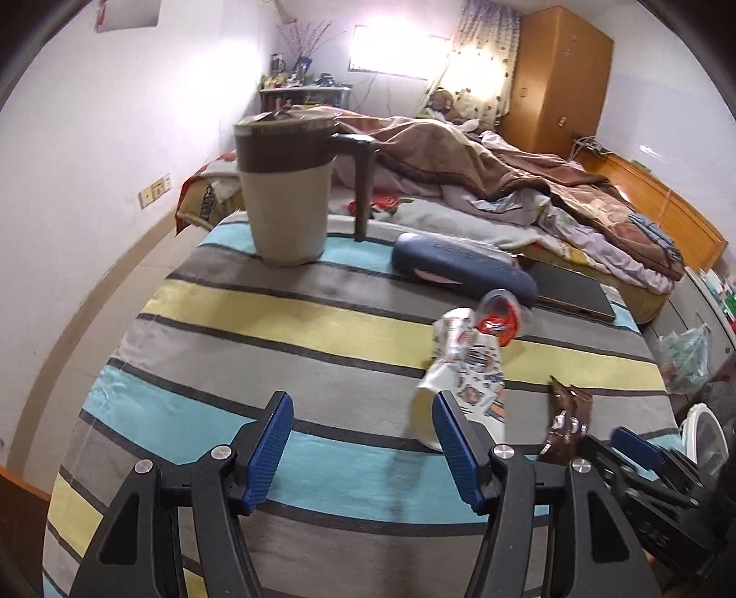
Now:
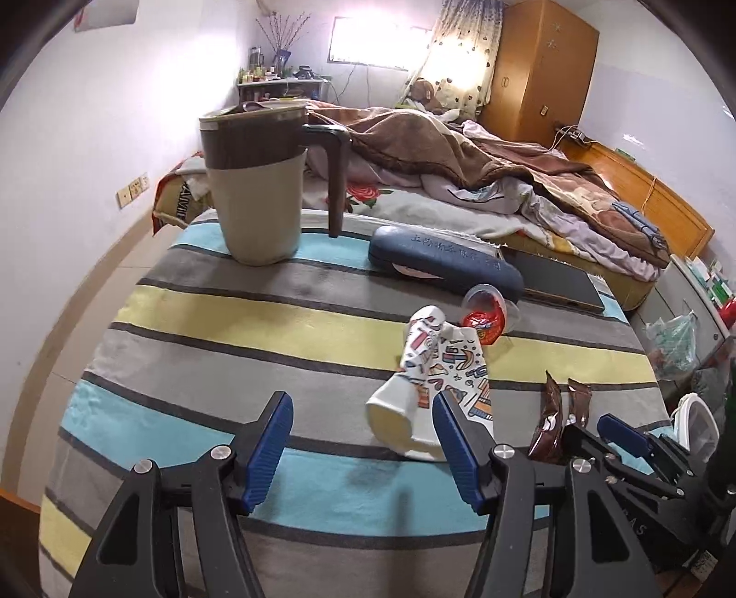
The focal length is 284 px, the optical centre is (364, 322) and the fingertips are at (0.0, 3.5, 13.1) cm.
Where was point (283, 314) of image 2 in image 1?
[310, 311]
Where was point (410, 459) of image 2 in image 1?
[430, 450]
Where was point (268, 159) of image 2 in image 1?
[299, 166]
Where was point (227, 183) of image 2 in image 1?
[258, 187]
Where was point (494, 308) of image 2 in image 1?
[508, 313]
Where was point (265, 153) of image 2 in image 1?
[295, 160]
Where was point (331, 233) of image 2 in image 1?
[357, 238]
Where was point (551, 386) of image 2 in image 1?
[558, 389]
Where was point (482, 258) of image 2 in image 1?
[499, 266]
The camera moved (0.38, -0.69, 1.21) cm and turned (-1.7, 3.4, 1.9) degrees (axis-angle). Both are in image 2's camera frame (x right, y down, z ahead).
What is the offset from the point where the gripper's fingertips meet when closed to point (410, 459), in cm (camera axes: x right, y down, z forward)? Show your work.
Same point in image 1: (430, 450)
Lens distortion: small
Without the rotation = (430, 450) rotated by (1.7, -3.4, -1.9) degrees = (416, 437)
Shift in y = 437 - 459 = -22 px
Pixels from centre = 437 - 322 = 115 px
Depth = (focal length * move down - pixels from centre * move ahead) / shift = (284 * (-0.69) - 115 * 1.21) / (-22) = (-195.96 - 139.15) / (-22) = -335.11 / (-22) = 15.2 cm
Right of the camera: about 2.7 cm
Down from the camera: about 8.0 cm
Offset = (right, down, depth) - fingertips = (2.7, 8.0, 15.2) - (0.0, 3.5, 13.1) = (2.7, 4.5, 2.1) cm
Is that point where the fingertips would close? no
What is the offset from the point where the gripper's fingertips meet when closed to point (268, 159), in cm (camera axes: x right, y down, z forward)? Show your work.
Same point in image 1: (299, 166)
Lens distortion: too large to triangulate
Estimated depth: about 16.5 cm
Right of the camera: about -6.7 cm
Down from the camera: about -11.3 cm
Offset = (right, down, depth) - fingertips = (-6.7, -11.3, 16.5) - (0.0, 3.5, 13.1) = (-6.7, -14.8, 3.4) cm
Is that point where the fingertips would close? no
